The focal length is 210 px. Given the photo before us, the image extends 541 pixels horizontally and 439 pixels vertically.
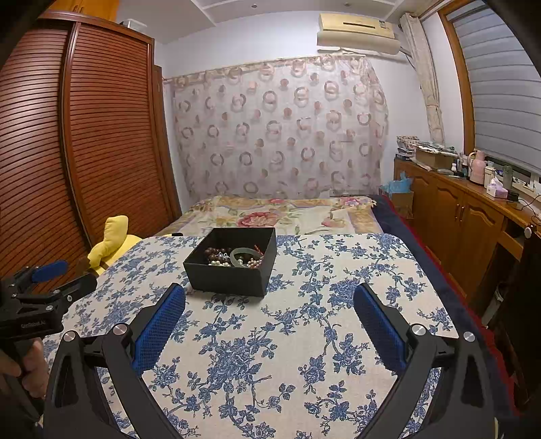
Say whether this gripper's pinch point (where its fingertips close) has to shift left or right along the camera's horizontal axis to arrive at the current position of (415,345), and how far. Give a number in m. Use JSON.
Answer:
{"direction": "right", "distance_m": 0.050}

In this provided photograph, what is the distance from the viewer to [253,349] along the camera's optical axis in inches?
8.76

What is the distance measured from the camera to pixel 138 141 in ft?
3.353

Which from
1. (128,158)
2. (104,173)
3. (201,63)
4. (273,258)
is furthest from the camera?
(201,63)

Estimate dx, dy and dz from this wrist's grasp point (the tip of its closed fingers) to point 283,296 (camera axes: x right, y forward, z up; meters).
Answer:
(0.021, 0.175, -0.067)

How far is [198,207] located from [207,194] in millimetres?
951

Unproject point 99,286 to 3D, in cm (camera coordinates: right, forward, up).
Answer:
(-37.8, 33.5, -13.1)

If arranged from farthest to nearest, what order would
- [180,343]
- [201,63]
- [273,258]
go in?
[201,63] → [273,258] → [180,343]

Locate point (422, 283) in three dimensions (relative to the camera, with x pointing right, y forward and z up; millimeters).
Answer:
(256, 271, -94)

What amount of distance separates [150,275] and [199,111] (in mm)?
2138

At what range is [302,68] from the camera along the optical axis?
1.631 meters

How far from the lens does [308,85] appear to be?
1.711 metres

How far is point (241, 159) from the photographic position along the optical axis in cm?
212.9

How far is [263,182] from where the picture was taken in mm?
2211

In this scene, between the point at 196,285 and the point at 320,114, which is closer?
the point at 196,285

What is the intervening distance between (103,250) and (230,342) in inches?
24.46

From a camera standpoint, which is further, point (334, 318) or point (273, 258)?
point (273, 258)

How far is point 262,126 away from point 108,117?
1.521 m

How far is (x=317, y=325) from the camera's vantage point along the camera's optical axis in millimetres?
248

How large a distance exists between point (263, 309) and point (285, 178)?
199.5cm

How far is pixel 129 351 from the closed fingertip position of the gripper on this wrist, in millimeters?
93

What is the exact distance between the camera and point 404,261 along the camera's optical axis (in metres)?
0.334

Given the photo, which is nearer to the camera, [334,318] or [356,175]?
[334,318]

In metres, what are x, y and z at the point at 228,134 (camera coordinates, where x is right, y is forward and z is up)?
(-0.435, 2.024, 0.994)

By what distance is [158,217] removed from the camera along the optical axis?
1265mm

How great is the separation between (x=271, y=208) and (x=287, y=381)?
1292mm

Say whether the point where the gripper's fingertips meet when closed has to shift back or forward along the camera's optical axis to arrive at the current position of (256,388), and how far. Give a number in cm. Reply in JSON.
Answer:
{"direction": "forward", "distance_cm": 4.5}
